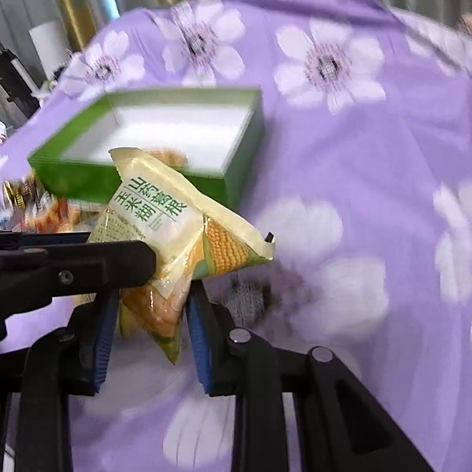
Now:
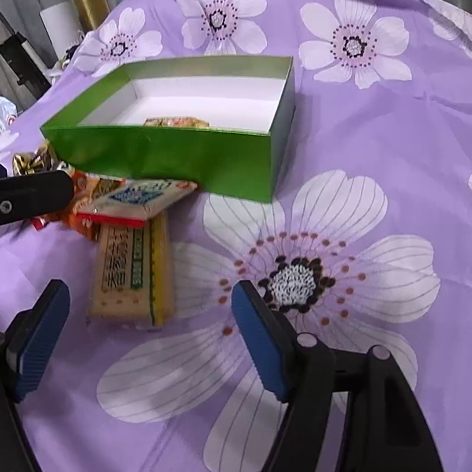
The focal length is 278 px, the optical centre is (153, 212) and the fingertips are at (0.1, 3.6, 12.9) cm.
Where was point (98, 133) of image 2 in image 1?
[77, 167]
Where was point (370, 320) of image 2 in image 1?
[320, 337]
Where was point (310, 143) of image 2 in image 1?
[275, 168]
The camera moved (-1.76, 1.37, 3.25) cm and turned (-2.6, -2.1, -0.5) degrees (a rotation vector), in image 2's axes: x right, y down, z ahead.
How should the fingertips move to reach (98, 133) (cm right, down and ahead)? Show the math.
Match in image 1: (77, 167)
Lens distortion: small
Without the rotation = (77, 167) rotated by (2.6, 2.1, 0.5) degrees = (88, 154)
Shift in y = 154 - 133 = 21 px
Pixels from centre = 154 - 212 = -58 px
Depth = (focal length · move down - pixels from centre · move ahead) / shift = (278 · 1.37 - (-58) · 3.25) / 21 = (380.86 - (-188.5)) / 21 = 569.36 / 21 = 27.1 cm
Right of the camera ≈ -5.7 cm
Down from the camera ≈ -8.0 cm
Offset = (right, down, depth) - fingertips = (-5.7, -8.0, 27.1) - (0.1, 3.6, 12.9) = (-5.8, -11.6, 14.2) cm
Between the fingers? no
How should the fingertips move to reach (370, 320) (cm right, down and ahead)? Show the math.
Match in image 1: (320, 337)
Lens distortion: too large to triangulate
Depth ≈ 12.6 cm
Right of the camera ≈ 13.8 cm
Down from the camera ≈ 6.9 cm
Offset = (right, down, depth) - fingertips = (13.8, 6.9, 12.6) - (0.1, 3.6, 12.9) = (13.7, 3.3, -0.3) cm
Between the fingers? no
